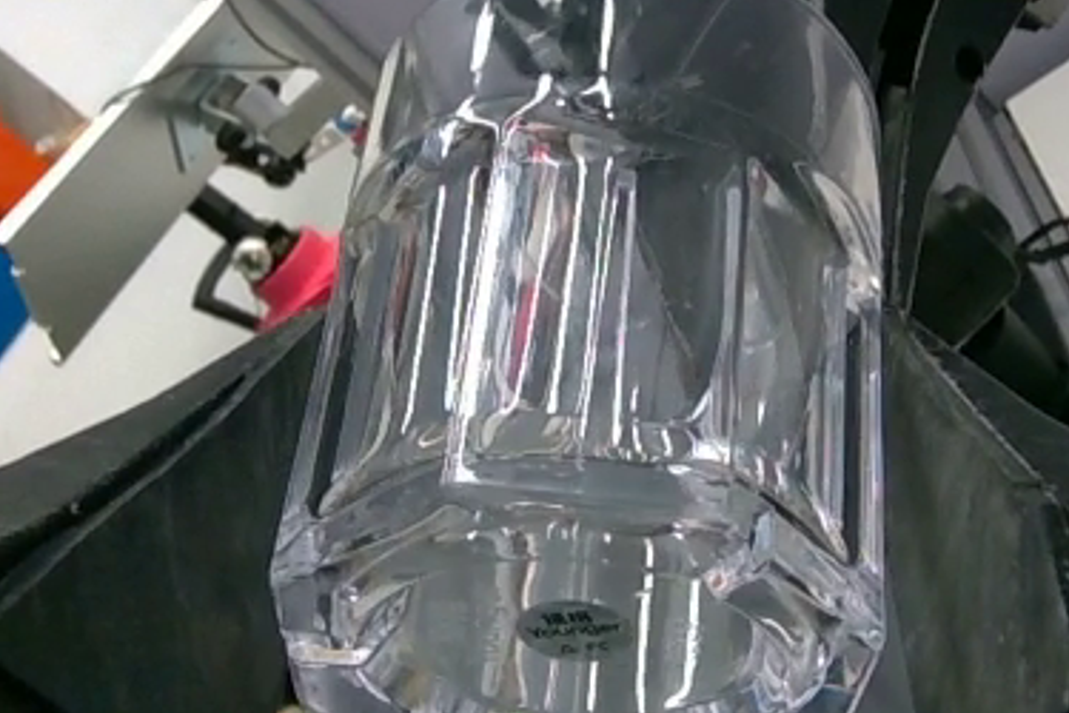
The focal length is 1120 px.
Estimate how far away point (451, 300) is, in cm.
11.8
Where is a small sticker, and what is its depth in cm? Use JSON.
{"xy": [557, 628], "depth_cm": 11.2}
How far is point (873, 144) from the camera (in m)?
0.16
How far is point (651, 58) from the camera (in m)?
0.14
